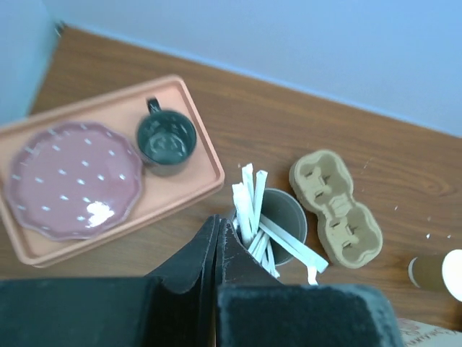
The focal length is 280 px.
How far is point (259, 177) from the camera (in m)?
0.330
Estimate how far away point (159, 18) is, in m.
0.505
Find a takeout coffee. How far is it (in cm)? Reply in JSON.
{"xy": [427, 271], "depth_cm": 52.3}
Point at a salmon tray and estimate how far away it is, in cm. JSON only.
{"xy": [177, 195], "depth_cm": 49.5}
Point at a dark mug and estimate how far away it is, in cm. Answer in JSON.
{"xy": [166, 141], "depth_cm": 49.4}
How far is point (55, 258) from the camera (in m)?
0.424
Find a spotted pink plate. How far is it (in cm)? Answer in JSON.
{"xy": [68, 181], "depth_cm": 44.9}
